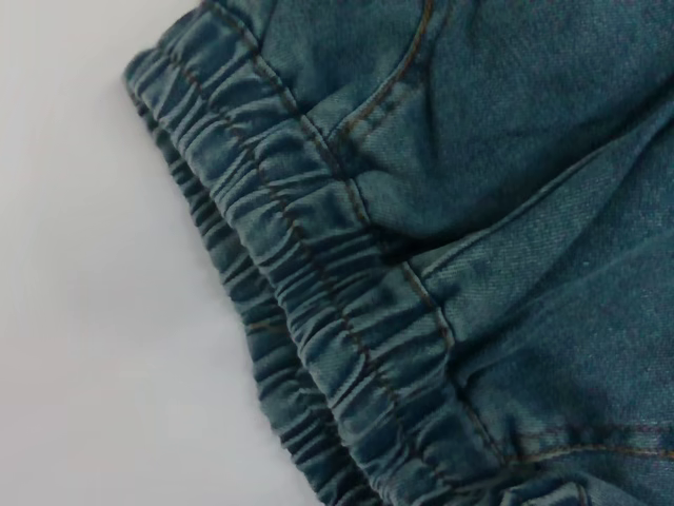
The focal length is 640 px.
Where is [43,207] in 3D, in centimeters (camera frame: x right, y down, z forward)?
(-10.7, -1.8, 24.1)

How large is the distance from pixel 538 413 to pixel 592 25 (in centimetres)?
12.9

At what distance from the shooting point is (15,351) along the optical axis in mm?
241

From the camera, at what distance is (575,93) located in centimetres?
21.7

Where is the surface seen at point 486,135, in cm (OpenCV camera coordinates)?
(5.3, -4.1, 21.9)

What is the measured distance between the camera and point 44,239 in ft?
0.790

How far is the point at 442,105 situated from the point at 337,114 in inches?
1.42

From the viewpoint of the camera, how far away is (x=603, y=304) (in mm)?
206

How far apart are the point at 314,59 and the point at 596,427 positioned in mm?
154

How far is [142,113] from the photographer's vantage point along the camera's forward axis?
0.774ft

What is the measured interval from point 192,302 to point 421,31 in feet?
0.411

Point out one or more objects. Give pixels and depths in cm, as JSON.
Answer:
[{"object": "gathered waist", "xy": [316, 306], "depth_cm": 21.0}]

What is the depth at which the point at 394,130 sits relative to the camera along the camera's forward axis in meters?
0.220

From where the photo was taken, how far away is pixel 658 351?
208 mm

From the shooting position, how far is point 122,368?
23.6cm
